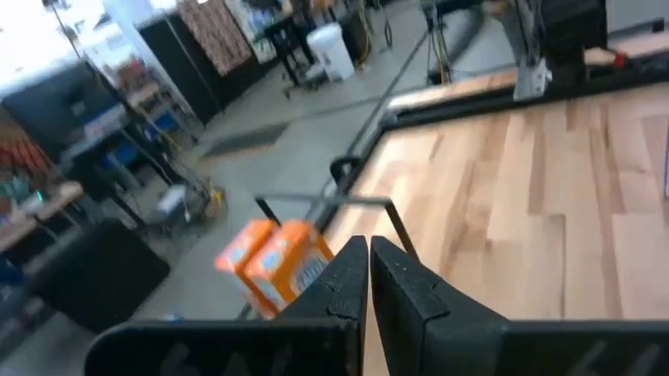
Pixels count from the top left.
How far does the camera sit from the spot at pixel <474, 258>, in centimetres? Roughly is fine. Roughly 43 cm
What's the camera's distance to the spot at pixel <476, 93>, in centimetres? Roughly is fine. Roughly 71 cm
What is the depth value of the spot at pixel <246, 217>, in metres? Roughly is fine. Roughly 2.66 m
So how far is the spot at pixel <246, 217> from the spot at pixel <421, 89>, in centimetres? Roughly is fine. Roughly 190 cm
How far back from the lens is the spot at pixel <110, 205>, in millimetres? Roughly 3284 mm
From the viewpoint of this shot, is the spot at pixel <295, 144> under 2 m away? No
